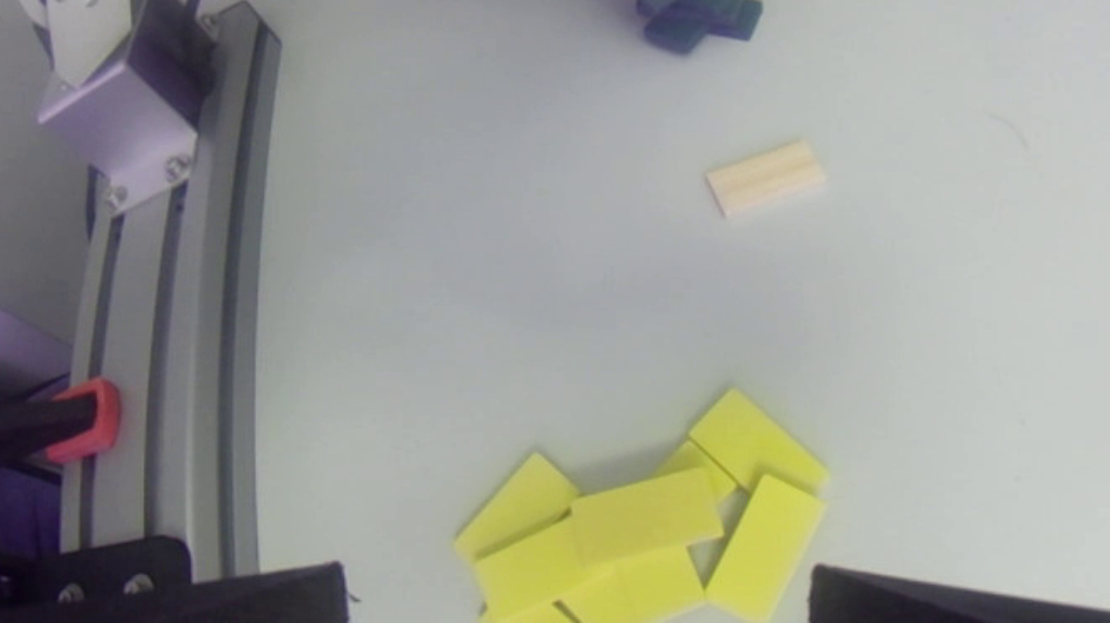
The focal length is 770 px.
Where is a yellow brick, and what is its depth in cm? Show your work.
Location: (776, 528)
Edges: (734, 613), (797, 488)
Span in the image = √((797 − 734)² + (613 − 488)²) = 140 px
Real span ≈ 4.1 cm
Distance from the camera = focal length × real span ÷ span in the image = 770 × 4.1 ÷ 140 = 22.5 cm
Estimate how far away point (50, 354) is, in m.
1.201
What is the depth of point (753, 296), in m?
0.254
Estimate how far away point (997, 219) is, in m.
0.241
